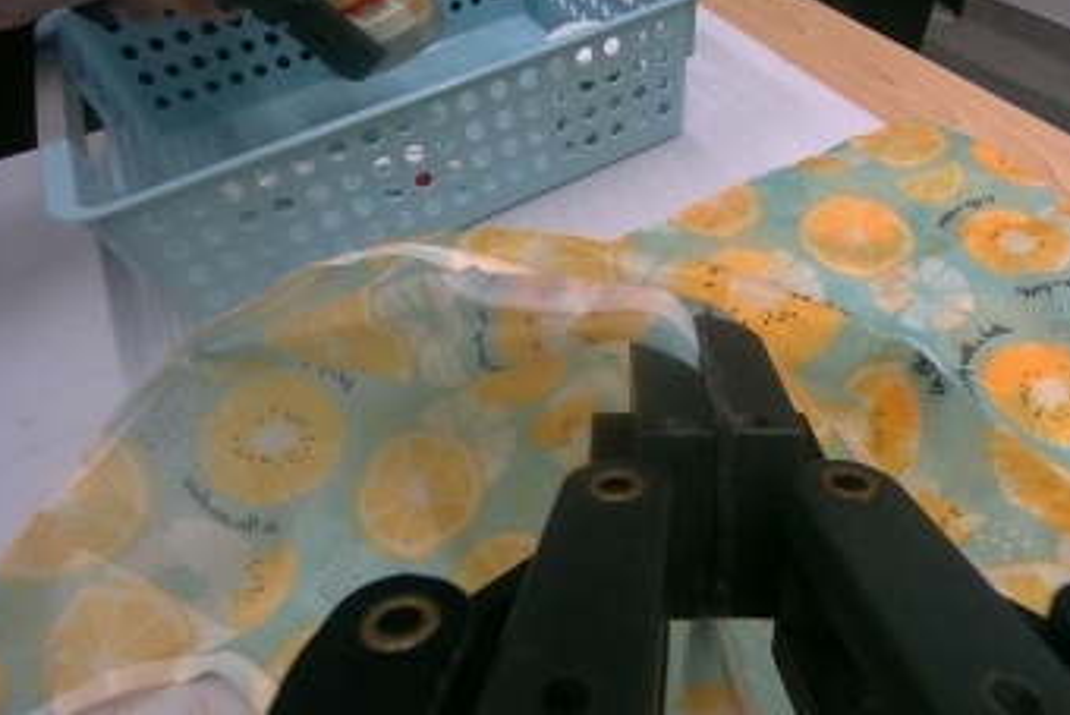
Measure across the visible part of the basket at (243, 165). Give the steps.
Physical size ≈ 28.2 cm
Edge pixels: (44, 178), (685, 83)
Apparent size = √((685 - 44)² + (178 - 83)²) = 648 px
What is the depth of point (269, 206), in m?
0.282
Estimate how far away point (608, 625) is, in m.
0.053
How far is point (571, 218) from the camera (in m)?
0.349
